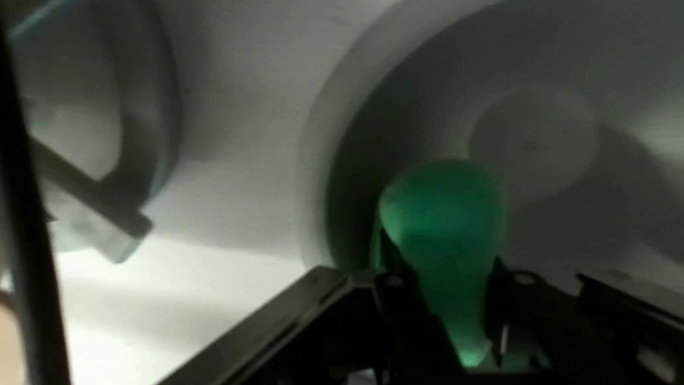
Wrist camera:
The round grey sink at (563, 50) — depth, in centimeters? Round it. Digits only.
12

The spot at pixel (620, 179) — depth, in centimeters? Round it. Digits only.
14

The spot at pixel (88, 304) — depth, in centimeters? Round it. Digits only.
21

The spot at pixel (308, 24) — depth, in centimeters? Round it. Digits only.
13

The spot at pixel (627, 86) — depth, in centimeters? Round it. Digits only.
13

